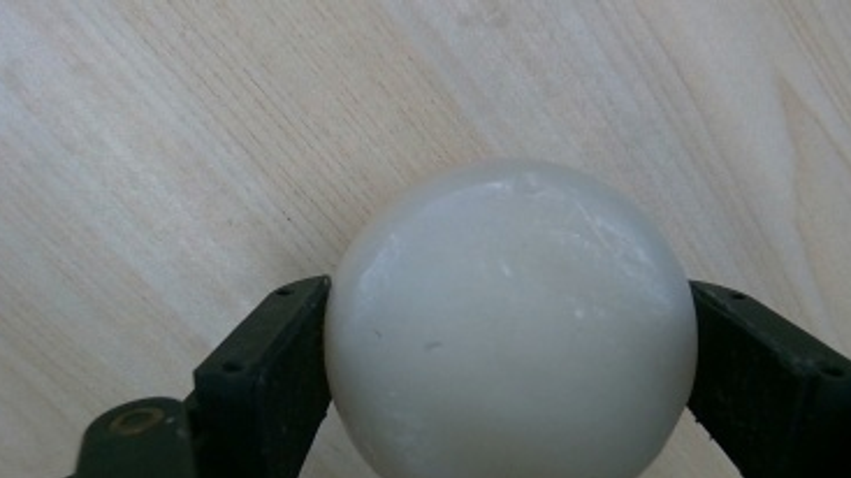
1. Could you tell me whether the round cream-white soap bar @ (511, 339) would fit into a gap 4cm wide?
Nope
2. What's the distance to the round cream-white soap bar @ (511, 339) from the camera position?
Looks like 7.4cm.
